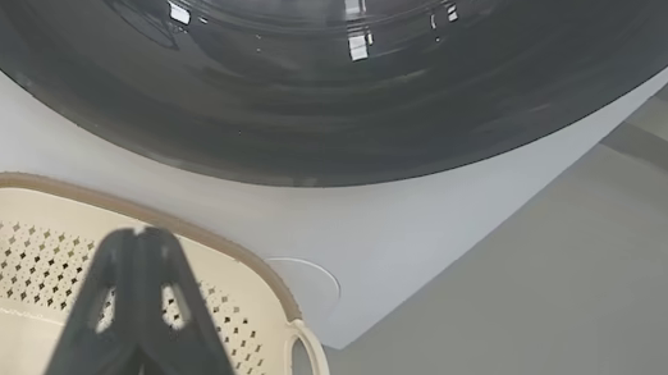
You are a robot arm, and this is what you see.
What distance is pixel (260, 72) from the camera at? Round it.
about 37 centimeters
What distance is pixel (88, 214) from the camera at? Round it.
about 46 centimeters
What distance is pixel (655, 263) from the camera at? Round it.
about 113 centimeters
